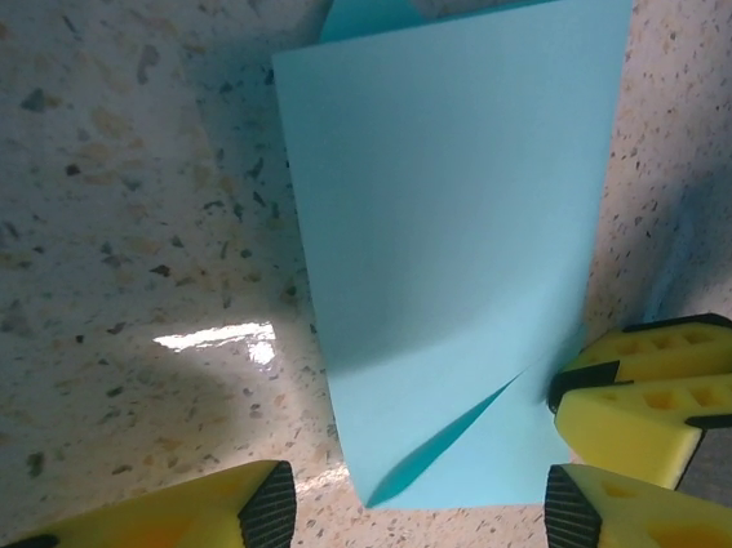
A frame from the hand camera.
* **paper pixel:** (453, 249)
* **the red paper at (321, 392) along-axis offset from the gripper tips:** Not in this picture
